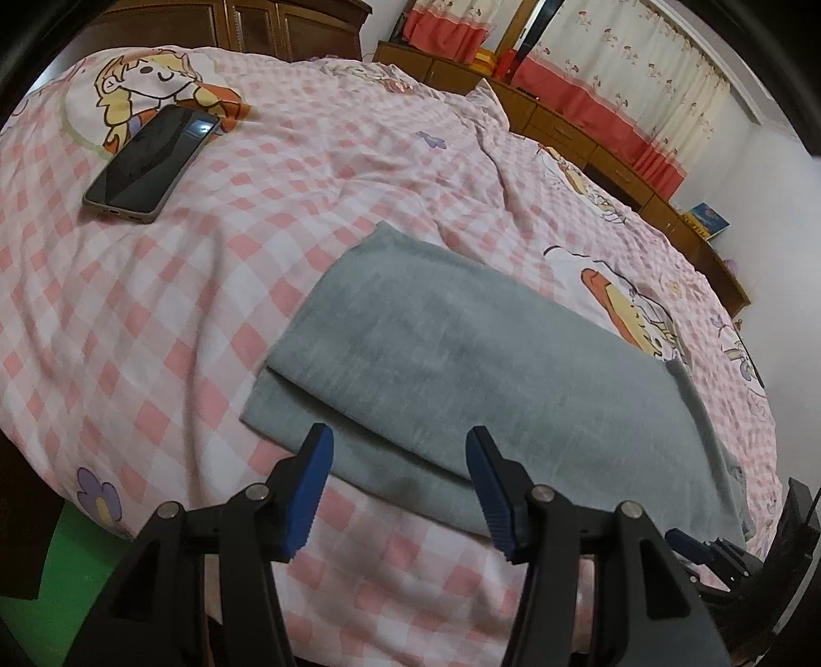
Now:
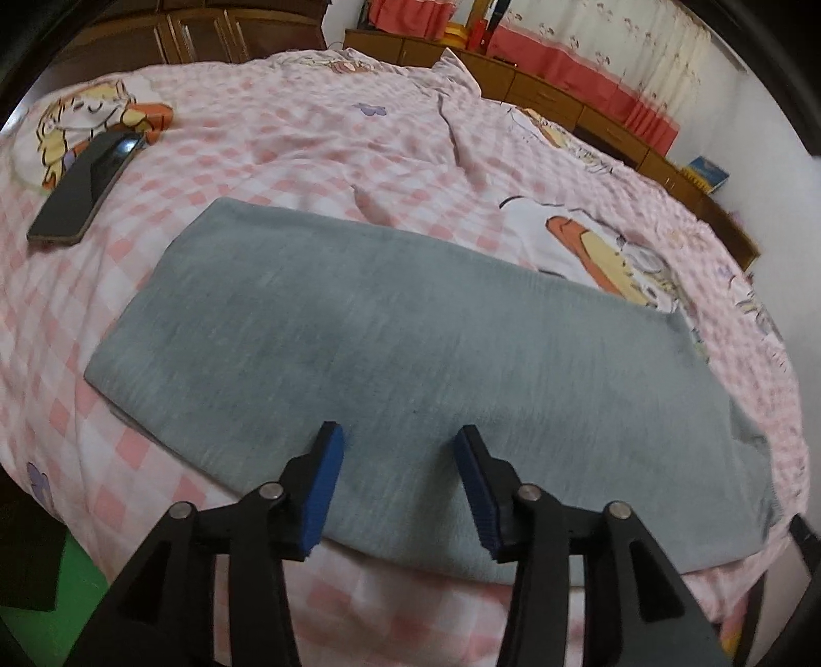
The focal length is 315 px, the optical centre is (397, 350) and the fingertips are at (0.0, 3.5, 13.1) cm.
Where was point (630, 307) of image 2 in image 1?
[644, 354]
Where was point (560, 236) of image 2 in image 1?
[591, 288]
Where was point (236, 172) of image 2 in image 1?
[325, 184]
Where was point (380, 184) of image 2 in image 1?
[454, 223]
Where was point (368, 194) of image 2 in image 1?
[455, 234]
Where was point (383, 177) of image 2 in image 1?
[452, 215]
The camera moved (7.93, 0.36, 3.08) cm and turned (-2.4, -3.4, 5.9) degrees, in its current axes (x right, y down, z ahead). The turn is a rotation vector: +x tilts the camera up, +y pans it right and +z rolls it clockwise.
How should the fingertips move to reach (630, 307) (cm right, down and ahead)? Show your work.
In image 1: (644, 354)
Lens distortion: too large to triangulate
Depth by eye ≈ 19.3 cm
Right of the camera ≈ 18.1 cm
Down from the camera ≈ -3.3 cm
Offset = (right, down, depth) − fingertips = (18.1, -3.3, 19.3) − (0.0, 3.5, 13.1) = (18.1, -6.8, 6.2) cm
Between the fingers? no
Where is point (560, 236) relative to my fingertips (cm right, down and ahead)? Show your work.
In image 1: (591, 288)
Lens distortion: too large to triangulate
Depth by eye ≈ 27.3 cm
Right of the camera ≈ 16.5 cm
Down from the camera ≈ -11.5 cm
Offset = (right, down, depth) − fingertips = (16.5, -11.5, 27.3) − (0.0, 3.5, 13.1) = (16.5, -15.0, 14.2) cm
Between the fingers? no
